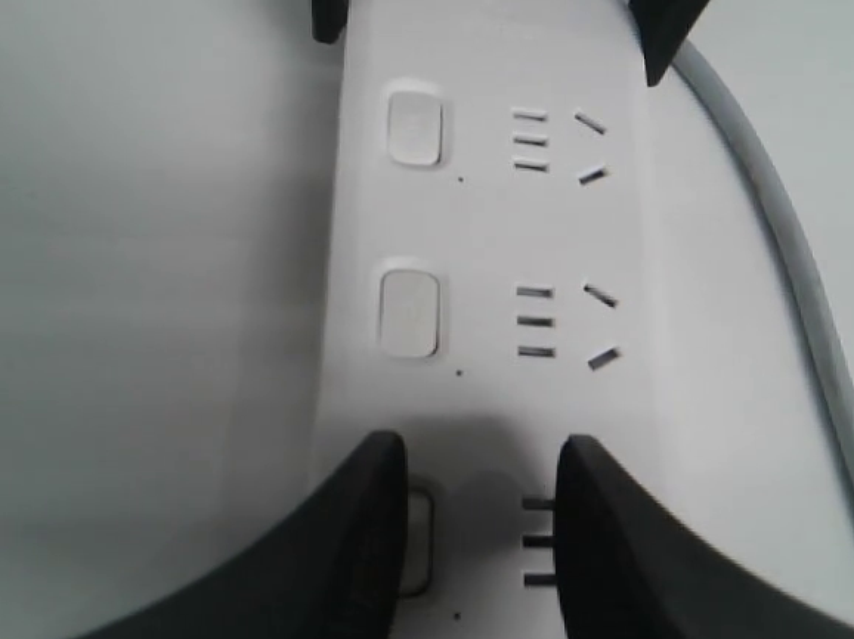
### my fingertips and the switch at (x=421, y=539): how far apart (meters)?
0.014 meters

